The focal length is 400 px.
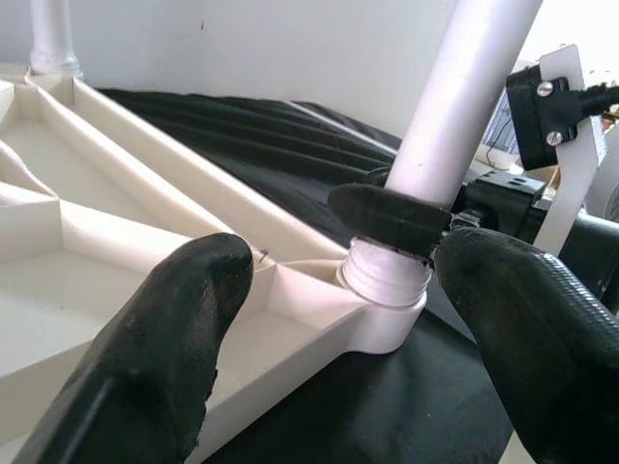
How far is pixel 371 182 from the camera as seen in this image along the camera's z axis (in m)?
0.226

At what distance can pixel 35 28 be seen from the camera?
374 millimetres

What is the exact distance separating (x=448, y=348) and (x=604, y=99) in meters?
0.164

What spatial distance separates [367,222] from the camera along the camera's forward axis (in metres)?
0.206

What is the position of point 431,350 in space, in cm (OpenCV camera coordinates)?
(7.4, 7.6, 24.4)

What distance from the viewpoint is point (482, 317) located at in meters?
0.082

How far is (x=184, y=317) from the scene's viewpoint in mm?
64

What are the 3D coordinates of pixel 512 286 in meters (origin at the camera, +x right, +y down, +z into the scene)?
(0.036, 0.010, 0.070)

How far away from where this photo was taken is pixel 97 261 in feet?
0.678

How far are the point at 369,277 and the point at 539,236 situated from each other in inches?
3.42

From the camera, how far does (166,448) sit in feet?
0.201

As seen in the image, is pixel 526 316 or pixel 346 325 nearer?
pixel 526 316

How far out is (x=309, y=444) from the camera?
17.2 centimetres

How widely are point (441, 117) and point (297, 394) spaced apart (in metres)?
0.156

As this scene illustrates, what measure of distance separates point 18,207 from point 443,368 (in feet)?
0.825

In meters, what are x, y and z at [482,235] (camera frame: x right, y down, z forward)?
(0.038, 0.001, 0.088)

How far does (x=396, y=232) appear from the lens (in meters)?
0.198

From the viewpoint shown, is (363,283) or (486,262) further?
(363,283)

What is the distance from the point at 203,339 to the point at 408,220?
14.1cm

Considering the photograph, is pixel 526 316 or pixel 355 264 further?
pixel 355 264

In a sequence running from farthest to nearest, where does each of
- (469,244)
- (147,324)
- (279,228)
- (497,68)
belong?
(279,228) > (497,68) > (469,244) > (147,324)

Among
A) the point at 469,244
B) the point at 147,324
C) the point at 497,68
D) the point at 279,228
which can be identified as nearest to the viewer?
the point at 147,324

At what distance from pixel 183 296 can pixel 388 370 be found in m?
0.181
